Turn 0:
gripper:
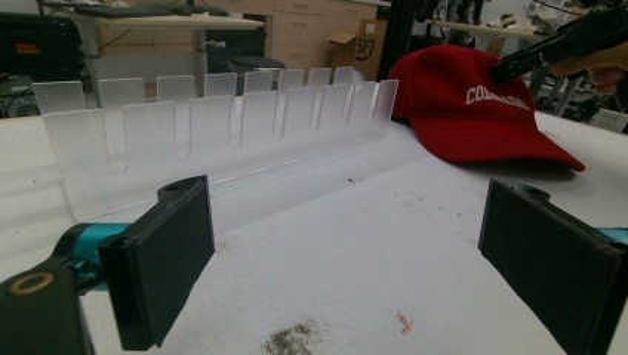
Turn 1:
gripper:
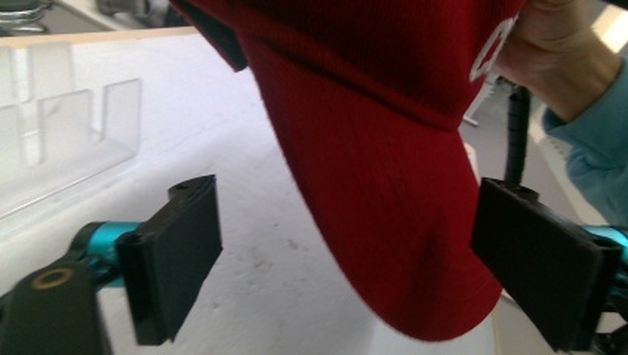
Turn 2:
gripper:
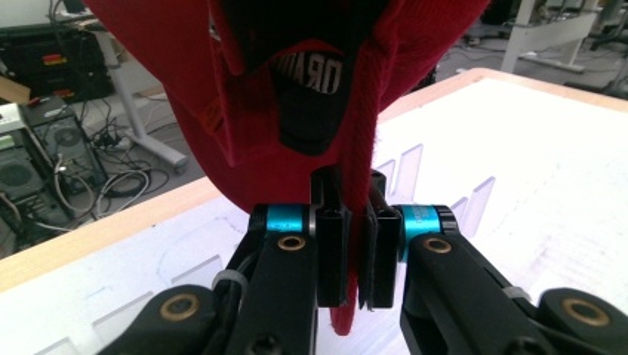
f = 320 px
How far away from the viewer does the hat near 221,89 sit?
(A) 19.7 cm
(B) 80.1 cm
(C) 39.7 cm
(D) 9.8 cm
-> D
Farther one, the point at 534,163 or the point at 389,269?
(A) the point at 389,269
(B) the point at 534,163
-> B
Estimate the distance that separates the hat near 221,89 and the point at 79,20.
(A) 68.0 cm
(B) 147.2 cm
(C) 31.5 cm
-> B
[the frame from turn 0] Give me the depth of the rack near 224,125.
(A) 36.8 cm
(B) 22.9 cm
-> B
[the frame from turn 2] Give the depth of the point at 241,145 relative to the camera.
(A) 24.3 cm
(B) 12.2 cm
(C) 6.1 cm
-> B
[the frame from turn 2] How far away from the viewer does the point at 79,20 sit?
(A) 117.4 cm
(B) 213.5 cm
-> A
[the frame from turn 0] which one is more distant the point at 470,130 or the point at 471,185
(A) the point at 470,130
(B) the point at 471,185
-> A
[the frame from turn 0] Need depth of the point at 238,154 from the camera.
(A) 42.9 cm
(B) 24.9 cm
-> B
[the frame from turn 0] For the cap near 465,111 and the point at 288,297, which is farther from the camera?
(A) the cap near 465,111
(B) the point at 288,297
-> A
